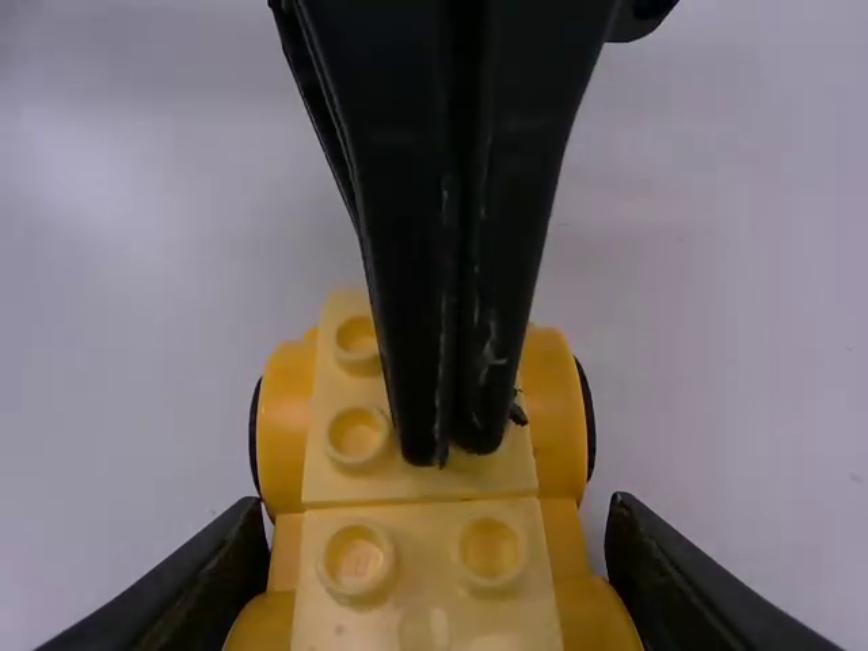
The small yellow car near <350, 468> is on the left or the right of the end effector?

left

